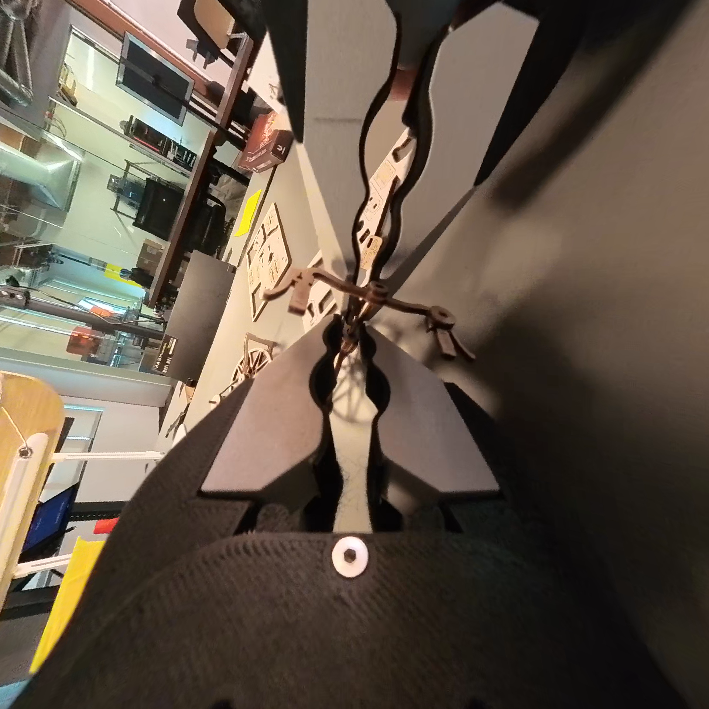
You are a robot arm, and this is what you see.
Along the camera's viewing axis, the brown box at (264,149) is 46.0 cm out.
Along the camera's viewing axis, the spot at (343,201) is 10.2 cm out.
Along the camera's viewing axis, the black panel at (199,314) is 57.6 cm out.
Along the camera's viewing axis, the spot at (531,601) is 4.5 cm out.
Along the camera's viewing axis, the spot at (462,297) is 13.8 cm out.
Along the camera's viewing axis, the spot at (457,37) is 8.3 cm out.
